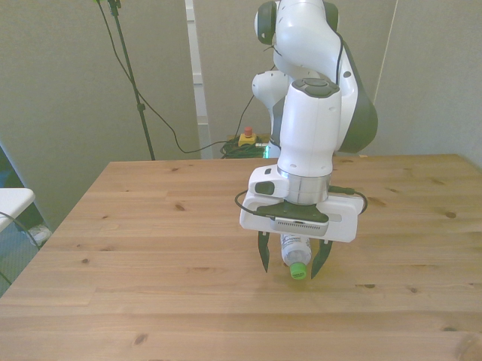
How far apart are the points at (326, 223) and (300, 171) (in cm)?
11.4
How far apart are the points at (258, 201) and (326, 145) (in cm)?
15.1
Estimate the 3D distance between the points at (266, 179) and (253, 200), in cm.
4.8
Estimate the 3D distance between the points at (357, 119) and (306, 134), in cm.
12.7
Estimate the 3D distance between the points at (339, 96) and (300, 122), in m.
0.064
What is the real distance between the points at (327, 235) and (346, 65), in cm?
31.8
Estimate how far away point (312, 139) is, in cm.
41.4
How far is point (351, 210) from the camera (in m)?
0.474
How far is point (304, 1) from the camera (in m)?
0.602
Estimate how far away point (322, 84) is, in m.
0.419
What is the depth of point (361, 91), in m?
0.526
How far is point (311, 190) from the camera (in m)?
0.448
